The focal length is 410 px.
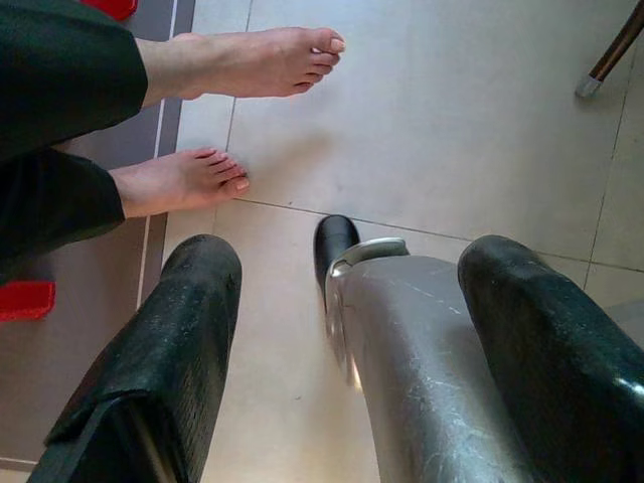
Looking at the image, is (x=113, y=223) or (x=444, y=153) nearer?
(x=113, y=223)

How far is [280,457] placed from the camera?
64.7cm

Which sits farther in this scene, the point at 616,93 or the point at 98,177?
the point at 616,93

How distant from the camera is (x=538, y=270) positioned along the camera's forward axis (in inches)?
2.98

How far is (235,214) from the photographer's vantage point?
622mm

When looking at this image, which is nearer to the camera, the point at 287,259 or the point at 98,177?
the point at 98,177

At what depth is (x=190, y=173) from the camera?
0.581 m

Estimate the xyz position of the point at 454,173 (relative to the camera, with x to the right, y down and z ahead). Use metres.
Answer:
(0.199, -0.105, 0.620)

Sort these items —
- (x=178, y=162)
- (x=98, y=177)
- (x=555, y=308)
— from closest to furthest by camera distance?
1. (x=555, y=308)
2. (x=98, y=177)
3. (x=178, y=162)

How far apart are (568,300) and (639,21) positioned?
651 millimetres

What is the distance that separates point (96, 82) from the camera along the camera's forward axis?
25.2 centimetres

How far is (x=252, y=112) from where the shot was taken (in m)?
0.613

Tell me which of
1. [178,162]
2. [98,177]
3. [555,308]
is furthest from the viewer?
[178,162]

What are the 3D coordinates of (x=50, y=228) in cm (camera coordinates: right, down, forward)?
(-23.6, -1.1, 34.0)

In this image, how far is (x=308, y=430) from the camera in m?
0.644

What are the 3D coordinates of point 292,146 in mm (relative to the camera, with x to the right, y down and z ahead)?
(-52, -146, 618)

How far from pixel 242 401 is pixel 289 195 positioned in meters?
0.339

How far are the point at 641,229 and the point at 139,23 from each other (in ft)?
2.741

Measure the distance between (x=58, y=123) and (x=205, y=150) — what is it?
363mm

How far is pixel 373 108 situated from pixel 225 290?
1.912ft

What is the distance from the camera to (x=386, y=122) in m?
0.615

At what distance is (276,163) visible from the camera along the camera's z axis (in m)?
0.619

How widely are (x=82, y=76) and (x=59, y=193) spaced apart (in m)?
0.145
